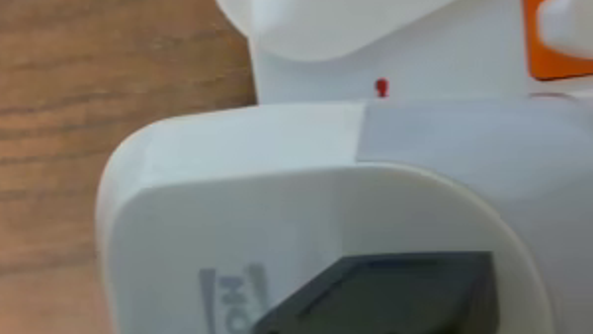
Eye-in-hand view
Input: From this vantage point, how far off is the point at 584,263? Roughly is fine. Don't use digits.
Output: Six centimetres
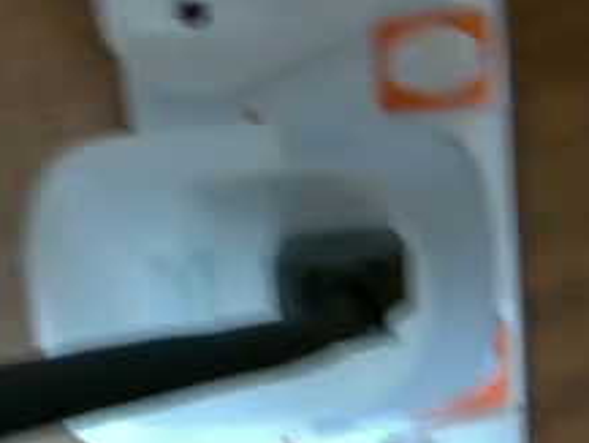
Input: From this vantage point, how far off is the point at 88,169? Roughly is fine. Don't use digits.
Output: Thirteen centimetres
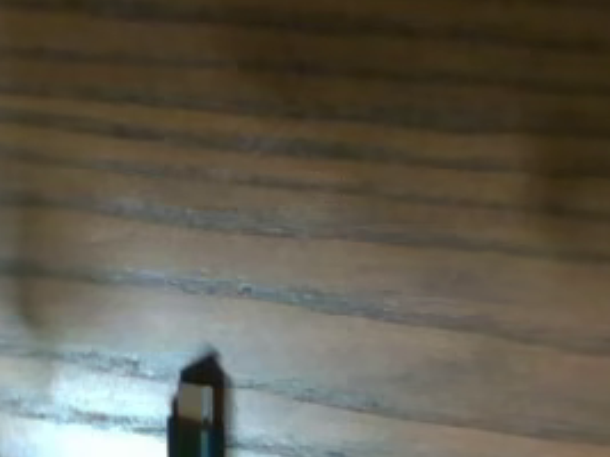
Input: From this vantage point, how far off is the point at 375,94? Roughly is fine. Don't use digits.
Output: Thirteen centimetres
